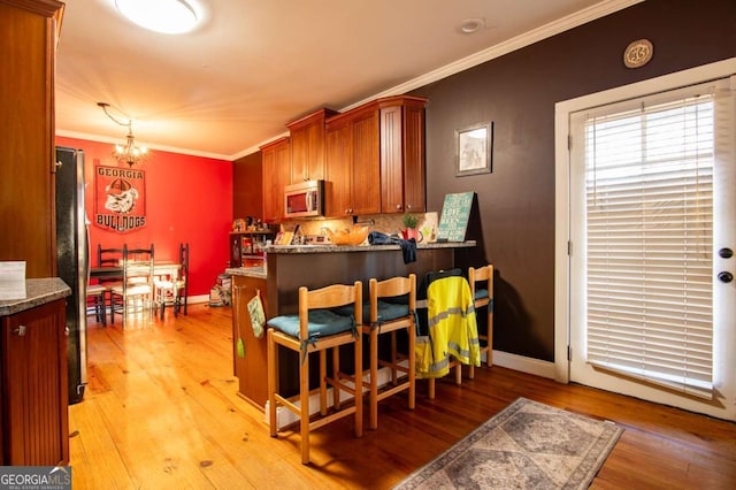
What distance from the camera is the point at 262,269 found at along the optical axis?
240 cm

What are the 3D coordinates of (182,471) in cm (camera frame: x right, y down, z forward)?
(-89, 108, 173)

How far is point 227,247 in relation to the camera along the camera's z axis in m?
7.03

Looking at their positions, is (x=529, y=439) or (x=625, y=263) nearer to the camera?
(x=529, y=439)

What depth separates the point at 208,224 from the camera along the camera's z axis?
22.3 ft

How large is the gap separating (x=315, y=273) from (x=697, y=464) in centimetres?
219

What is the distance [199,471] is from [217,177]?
6087 mm

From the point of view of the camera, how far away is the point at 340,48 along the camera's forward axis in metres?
3.14

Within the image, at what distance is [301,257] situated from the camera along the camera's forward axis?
2244mm

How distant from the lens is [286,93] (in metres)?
4.10

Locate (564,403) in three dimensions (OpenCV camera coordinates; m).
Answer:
(1.31, 1.06, 2.42)

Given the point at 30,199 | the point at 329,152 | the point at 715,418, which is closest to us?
the point at 30,199

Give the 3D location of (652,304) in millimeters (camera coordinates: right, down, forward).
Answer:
(1880, 391, 2385)

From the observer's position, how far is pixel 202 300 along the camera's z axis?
21.6 feet

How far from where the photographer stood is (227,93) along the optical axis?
407 centimetres

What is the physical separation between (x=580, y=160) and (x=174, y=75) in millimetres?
3770

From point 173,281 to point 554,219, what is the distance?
526cm

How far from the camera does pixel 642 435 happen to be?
2006mm

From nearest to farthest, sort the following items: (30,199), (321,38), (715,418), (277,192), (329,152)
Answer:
(30,199)
(715,418)
(321,38)
(329,152)
(277,192)

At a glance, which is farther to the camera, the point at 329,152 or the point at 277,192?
the point at 277,192

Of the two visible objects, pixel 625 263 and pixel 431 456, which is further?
pixel 625 263

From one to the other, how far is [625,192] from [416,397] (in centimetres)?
201

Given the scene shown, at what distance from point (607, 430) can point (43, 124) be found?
11.2 ft
